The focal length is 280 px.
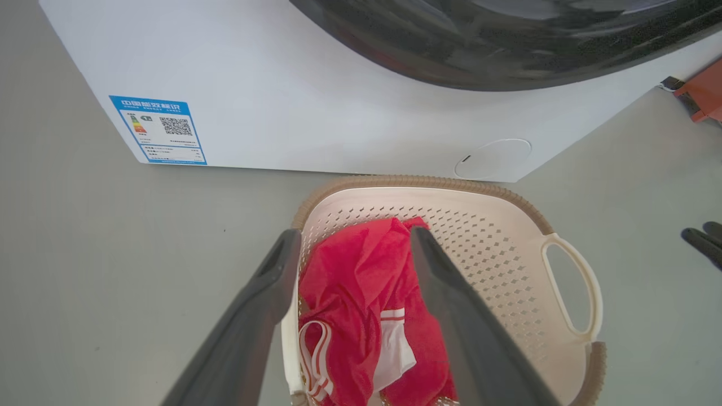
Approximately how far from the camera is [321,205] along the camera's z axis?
0.949 feet

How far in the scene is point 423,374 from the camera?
282mm

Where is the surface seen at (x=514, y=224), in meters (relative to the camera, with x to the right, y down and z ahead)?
(0.196, 0.013, 0.347)

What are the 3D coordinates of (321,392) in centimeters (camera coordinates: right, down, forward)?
(-3.6, 17.0, 25.9)

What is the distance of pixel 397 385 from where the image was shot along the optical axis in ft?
0.95

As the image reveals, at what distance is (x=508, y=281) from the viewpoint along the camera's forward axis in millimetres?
361

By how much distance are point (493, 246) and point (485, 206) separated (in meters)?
0.07

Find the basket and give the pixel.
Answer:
(423, 182)

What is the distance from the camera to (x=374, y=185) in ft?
0.96

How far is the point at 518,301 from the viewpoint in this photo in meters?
0.34

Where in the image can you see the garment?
(361, 276)

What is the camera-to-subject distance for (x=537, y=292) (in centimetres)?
32.6

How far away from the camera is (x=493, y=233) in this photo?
0.36 m
